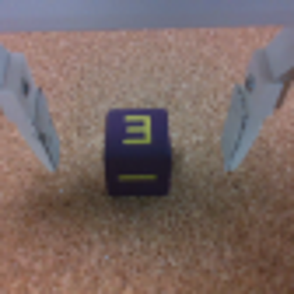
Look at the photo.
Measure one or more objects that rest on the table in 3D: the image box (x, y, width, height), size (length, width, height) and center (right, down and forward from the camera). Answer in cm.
purple cube: [105, 108, 67, 88]; [3.5, 3.4, 3.5]; [-0.6, 0.4, 20.4] cm

